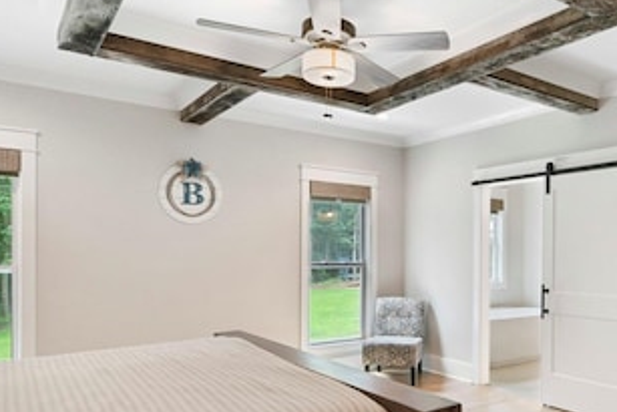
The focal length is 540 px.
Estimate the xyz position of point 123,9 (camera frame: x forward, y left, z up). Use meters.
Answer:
(3.22, 0.91, 1.00)

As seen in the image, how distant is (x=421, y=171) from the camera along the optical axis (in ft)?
18.8

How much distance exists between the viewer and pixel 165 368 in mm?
2405

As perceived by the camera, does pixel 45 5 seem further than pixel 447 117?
No

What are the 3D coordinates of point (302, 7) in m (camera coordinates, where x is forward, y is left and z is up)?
(2.99, 0.00, 1.01)

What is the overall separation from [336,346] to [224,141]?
223 centimetres

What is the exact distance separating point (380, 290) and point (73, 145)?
3.03 metres

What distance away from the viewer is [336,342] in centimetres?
544

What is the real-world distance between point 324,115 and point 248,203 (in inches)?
41.5

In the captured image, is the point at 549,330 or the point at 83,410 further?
the point at 549,330

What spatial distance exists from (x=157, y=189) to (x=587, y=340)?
363 centimetres

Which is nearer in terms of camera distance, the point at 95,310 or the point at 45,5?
the point at 45,5

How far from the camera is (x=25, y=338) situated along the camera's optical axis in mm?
4195

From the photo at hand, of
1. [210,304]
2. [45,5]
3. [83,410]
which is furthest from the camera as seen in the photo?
[210,304]

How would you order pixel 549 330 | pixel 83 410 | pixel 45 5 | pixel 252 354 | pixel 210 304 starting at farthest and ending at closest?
pixel 210 304, pixel 549 330, pixel 45 5, pixel 252 354, pixel 83 410

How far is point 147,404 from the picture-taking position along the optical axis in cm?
184

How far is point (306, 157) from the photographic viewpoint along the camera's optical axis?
5382 mm

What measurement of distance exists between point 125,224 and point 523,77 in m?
3.18

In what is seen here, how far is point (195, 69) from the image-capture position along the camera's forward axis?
3.42 m

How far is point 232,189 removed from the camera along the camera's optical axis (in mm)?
5031

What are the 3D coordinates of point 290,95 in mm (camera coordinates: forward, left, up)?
(3737, 79, 705)

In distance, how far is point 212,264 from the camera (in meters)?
4.88

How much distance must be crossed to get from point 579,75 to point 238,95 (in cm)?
241
